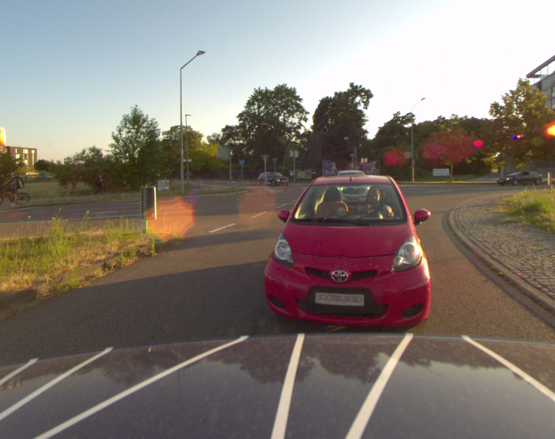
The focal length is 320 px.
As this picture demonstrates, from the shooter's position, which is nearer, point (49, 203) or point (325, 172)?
point (49, 203)

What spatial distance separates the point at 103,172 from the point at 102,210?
483 inches

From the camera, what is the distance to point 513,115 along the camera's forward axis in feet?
116

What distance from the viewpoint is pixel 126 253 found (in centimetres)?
648

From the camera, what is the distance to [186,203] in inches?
743

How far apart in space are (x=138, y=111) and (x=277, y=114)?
39340 mm

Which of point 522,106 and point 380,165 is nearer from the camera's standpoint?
point 522,106

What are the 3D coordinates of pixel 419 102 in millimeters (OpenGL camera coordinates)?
(17405, 14141, -36246)

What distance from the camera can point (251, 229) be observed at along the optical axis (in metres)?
9.73

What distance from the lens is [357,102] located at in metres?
47.2

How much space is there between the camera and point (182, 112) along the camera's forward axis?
23.7m

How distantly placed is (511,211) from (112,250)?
11.5 meters

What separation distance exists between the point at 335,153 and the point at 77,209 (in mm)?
38957

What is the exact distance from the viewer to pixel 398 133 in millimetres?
65214

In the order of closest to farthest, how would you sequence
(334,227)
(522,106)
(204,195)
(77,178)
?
(334,227) → (204,195) → (77,178) → (522,106)

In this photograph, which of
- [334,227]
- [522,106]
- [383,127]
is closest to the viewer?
[334,227]

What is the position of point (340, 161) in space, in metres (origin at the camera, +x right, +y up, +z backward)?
(10.26, 9.22, -50.13)

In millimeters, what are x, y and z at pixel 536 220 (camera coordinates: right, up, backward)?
(6869, -43, -8056)

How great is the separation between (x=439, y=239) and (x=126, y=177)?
2829cm

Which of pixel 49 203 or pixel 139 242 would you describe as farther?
pixel 49 203

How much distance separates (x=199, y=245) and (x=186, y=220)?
15.1 feet

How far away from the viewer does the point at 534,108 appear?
34.6 m

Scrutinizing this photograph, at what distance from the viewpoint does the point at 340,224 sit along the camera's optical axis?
184 inches
